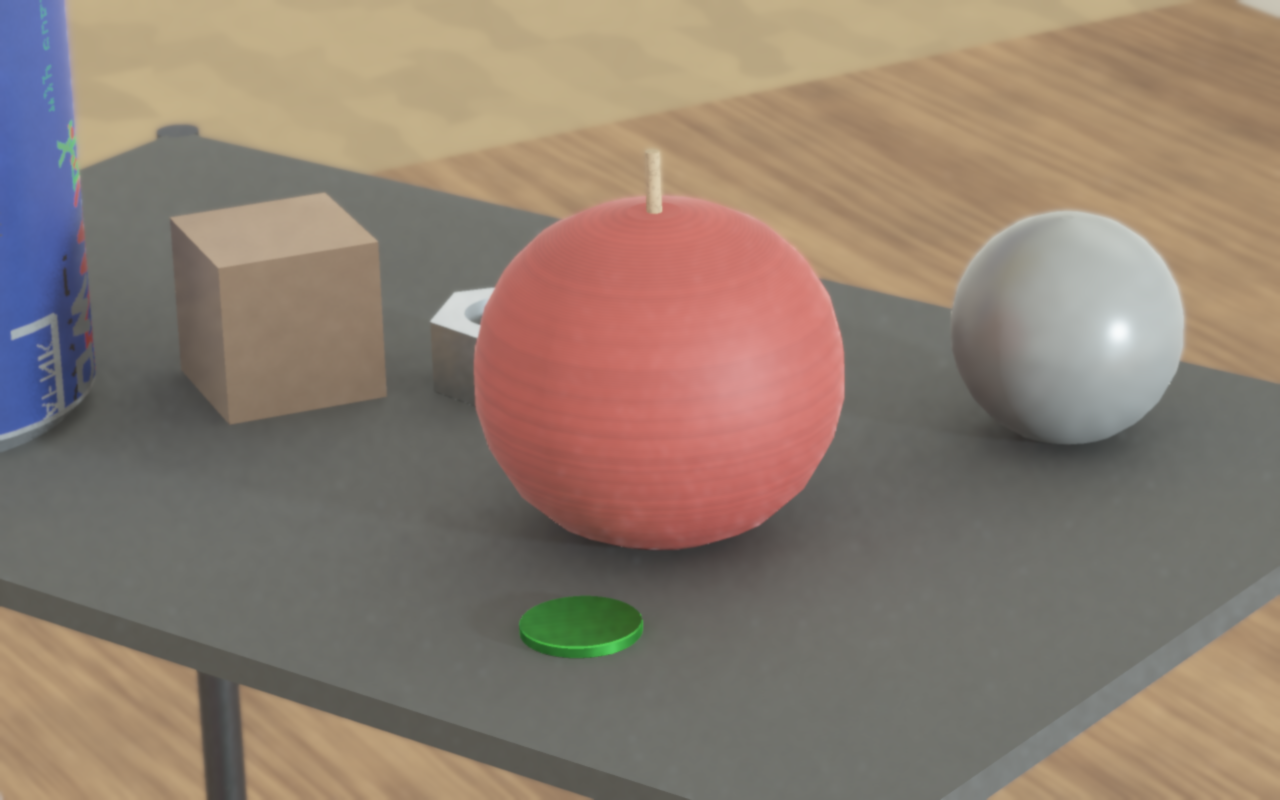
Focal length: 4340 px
Prompt: How much jaw opening does the ball require? Report lengths in cm. Round it.
Response: About 4 centimetres.

